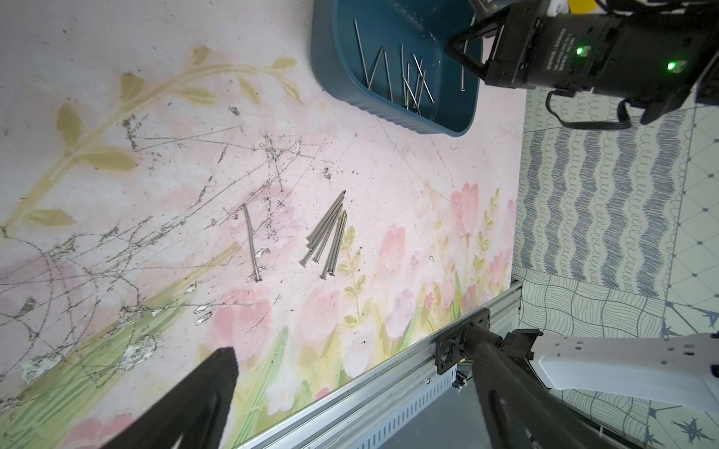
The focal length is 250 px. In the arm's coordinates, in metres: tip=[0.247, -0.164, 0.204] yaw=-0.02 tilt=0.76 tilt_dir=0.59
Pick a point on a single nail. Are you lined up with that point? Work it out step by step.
Single nail: at (251, 242)
Going straight down, the gripper lands at: (235, 263)
Gap right in the picture ≈ 0.015 m
Gap up in the picture ≈ 0.018 m
Picture right, in the arm's axes = (cos(yaw), sin(yaw)) = (cos(-0.02), sin(-0.02)) = (1.000, -0.020)
Picture up, in the arm's axes = (-sin(yaw), cos(yaw)) = (0.020, 1.000)
Move = gap right · picture right + gap up · picture up = 0.015 · (1.000, -0.020) + 0.018 · (0.020, 1.000) = (0.015, 0.018) m
Goal = tip + move = (0.247, -0.164) + (0.015, 0.018) = (0.262, -0.146) m
Length of the move = √(0.015² + 0.018²) = 0.023 m
Lined up (within 0.02 m)? 0.023 ≥ 0.02, so no
